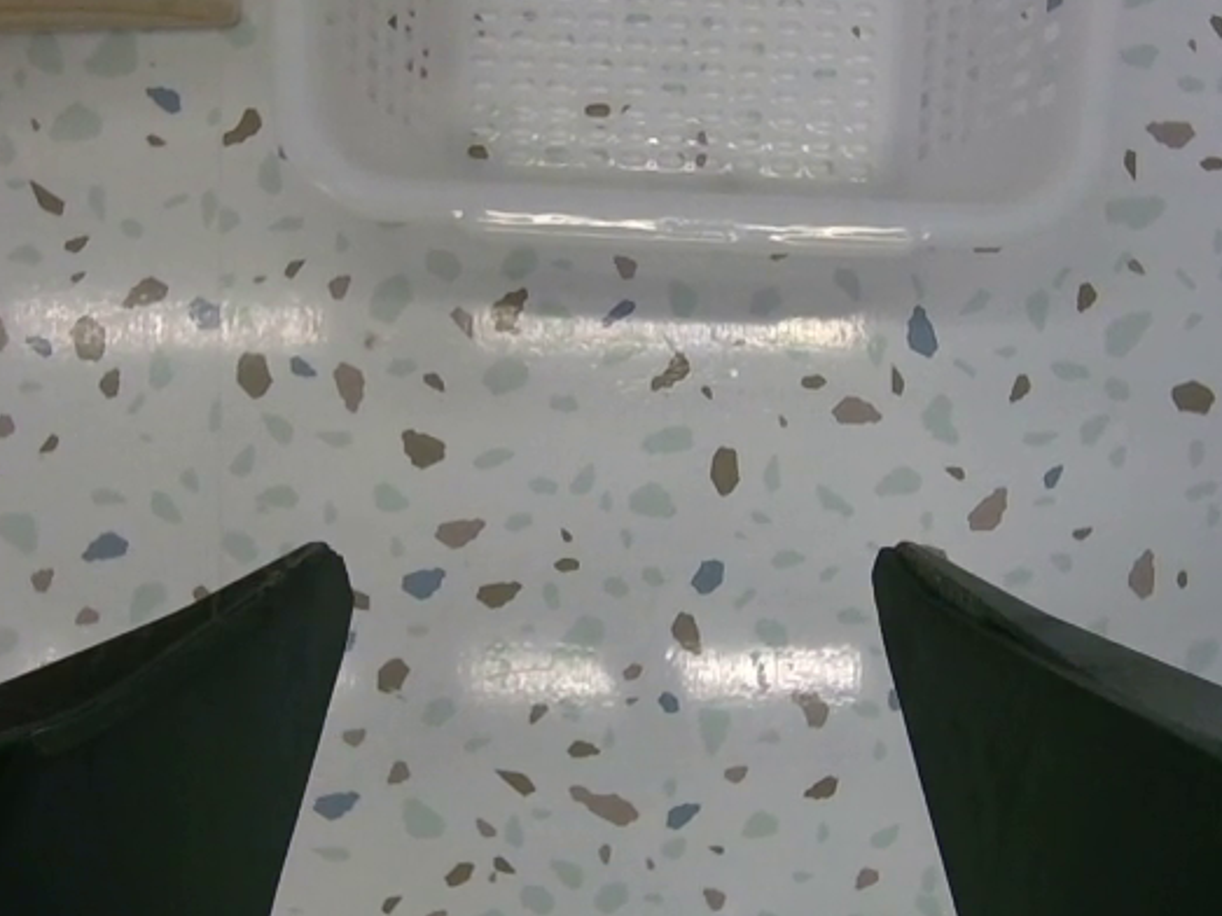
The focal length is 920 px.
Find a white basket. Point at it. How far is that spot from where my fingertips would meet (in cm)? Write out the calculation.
Where the fingertips would meet: at (608, 562), depth: about 14.9 cm
White basket: at (828, 61), depth: about 38.7 cm
Forward = object depth - fingertip depth = 38.7 - 14.9 = 23.8 cm
Right of the fingertips: about 9.1 cm
Down from the fingertips: about -18.3 cm
Distance = sqrt(forward^2 + right^2 + down^2) = sqrt(23.8^2 + 9.1^2 + (-18.3)^2) = 31.4 cm
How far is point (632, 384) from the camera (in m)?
0.39
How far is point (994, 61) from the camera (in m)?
0.33
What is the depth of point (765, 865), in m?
0.40
